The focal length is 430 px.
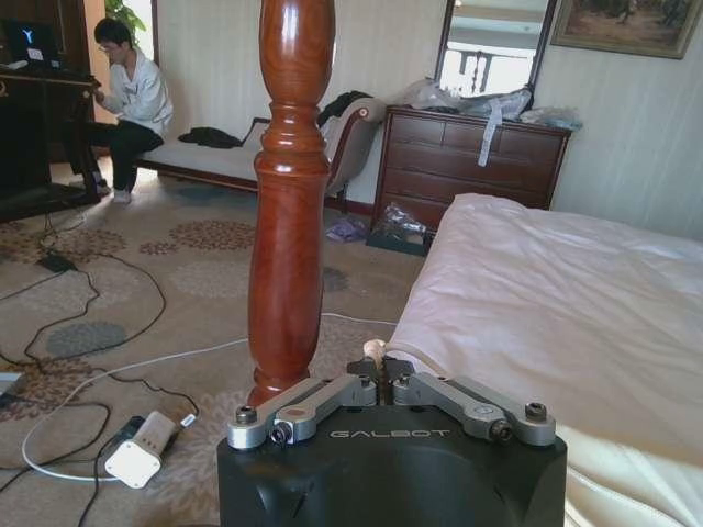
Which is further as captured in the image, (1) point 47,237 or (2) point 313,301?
(1) point 47,237

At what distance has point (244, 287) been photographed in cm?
205.3

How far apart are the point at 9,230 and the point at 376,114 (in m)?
2.206

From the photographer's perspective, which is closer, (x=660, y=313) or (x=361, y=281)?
(x=660, y=313)

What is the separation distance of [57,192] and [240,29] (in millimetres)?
1856

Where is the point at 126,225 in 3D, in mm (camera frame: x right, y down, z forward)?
(-1387, -267, 2629)

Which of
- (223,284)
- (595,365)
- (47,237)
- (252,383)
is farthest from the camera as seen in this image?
(47,237)

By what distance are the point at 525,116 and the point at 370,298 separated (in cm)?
164.1

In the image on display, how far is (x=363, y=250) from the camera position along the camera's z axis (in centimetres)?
275.3

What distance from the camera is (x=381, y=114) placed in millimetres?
2842

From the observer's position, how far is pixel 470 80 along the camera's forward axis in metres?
3.086

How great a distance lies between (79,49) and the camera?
12.674ft

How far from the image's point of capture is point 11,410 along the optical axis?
1.176m

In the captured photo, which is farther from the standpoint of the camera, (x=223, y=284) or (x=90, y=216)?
(x=90, y=216)

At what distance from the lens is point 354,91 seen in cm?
321.2

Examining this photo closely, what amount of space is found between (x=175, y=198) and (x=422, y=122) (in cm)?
193.9

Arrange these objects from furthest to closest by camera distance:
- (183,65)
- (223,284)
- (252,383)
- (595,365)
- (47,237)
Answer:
(183,65)
(47,237)
(223,284)
(252,383)
(595,365)

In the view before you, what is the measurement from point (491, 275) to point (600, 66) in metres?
2.857

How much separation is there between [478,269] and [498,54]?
8.996 feet

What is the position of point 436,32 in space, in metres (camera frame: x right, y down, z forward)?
(0.586, -1.681, 3.048)

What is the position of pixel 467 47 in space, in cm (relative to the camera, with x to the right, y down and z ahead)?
(79.7, -155.9, 302.5)

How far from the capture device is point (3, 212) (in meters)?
2.429

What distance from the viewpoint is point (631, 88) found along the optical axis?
2883 mm
